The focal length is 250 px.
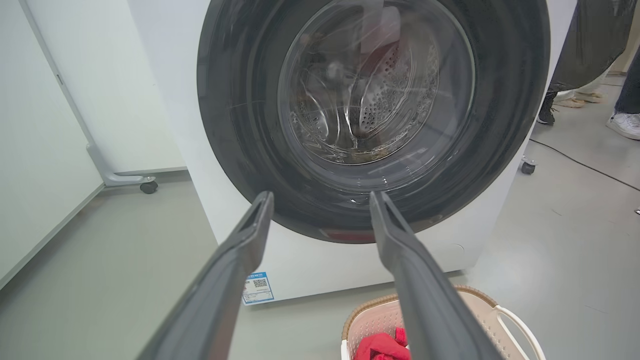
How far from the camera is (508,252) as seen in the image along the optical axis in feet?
2.305

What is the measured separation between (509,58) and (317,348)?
0.618 meters

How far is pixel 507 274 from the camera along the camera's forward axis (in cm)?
64.3

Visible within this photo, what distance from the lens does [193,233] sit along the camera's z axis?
0.837m

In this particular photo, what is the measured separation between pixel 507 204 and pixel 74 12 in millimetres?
1637

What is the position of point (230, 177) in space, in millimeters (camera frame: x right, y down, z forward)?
(-133, -20, 360)

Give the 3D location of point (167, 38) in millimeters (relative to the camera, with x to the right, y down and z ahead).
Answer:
(-180, -179, 277)

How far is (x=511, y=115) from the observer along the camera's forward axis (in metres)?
0.366

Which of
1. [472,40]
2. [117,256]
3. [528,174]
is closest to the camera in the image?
[472,40]

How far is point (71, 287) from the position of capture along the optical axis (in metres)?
0.658

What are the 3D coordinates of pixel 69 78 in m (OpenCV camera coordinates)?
(-0.925, -0.413, 0.841)

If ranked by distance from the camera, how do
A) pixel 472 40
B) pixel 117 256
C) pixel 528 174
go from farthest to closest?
pixel 528 174, pixel 117 256, pixel 472 40

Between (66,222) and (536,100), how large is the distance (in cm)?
139.5

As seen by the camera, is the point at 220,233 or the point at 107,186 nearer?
the point at 220,233

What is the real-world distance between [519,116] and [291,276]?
511 mm

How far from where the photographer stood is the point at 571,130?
1446 millimetres

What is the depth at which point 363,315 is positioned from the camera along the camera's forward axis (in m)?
0.450

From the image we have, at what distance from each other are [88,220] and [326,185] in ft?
3.401

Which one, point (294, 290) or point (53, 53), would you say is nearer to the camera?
point (294, 290)

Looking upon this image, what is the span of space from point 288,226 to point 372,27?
12.56 inches

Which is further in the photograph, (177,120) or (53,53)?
(53,53)

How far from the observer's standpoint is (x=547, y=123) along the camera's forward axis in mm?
1515

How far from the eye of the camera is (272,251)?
0.481 meters
